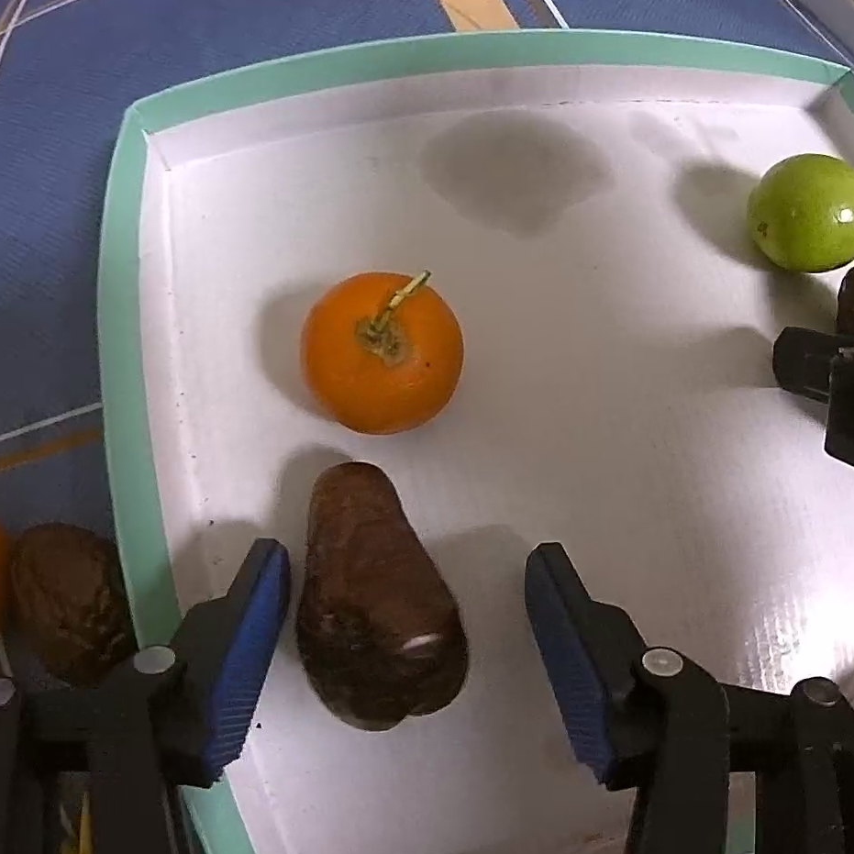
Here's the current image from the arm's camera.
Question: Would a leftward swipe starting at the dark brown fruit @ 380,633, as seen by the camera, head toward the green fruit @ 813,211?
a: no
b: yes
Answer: a: no

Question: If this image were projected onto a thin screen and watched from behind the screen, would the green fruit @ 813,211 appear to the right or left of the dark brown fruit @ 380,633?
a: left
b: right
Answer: a: left

